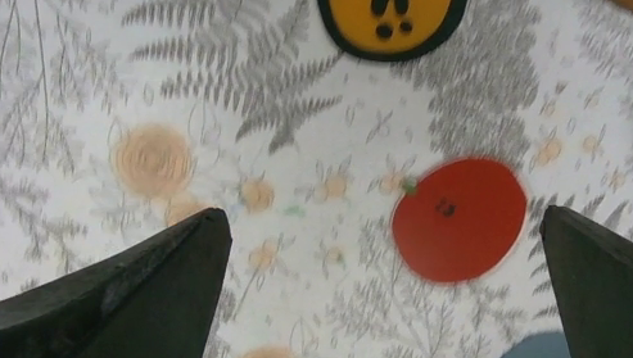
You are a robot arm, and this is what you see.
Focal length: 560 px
Now find how far the point at column 398, row 159 is from the point at column 108, row 140.
A) 7.9 cm B) 11.1 cm C) 15.5 cm
Answer: C
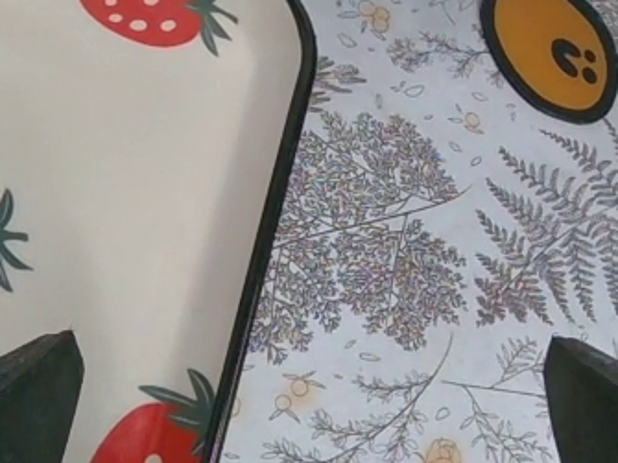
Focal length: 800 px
Now find how far the point at column 395, row 100 is from the point at column 259, row 390.
A) 31.3 cm B) 14.9 cm
Answer: B
